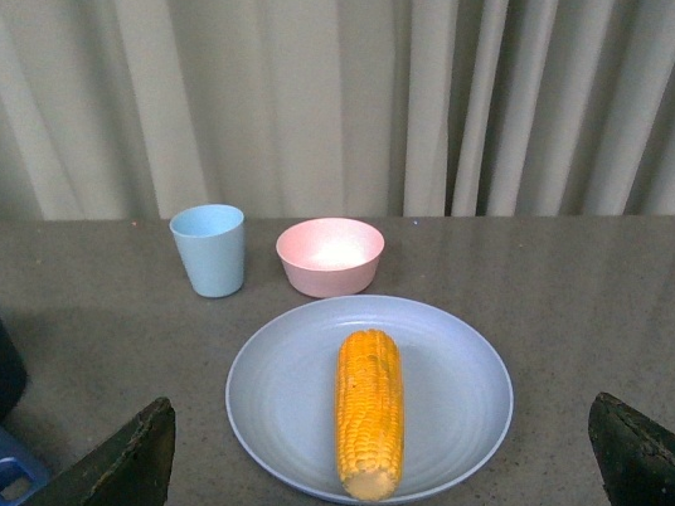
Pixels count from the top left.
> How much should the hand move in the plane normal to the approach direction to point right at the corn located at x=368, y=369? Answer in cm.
right: 1.3 centimeters / down: 16.3 centimeters
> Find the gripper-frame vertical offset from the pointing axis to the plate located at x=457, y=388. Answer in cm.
down: 20.5 centimeters
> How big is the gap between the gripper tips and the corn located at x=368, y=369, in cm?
27.3 centimeters
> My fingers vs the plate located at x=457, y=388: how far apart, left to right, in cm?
right: 9.0 centimeters
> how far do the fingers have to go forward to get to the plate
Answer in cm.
24.7 centimeters
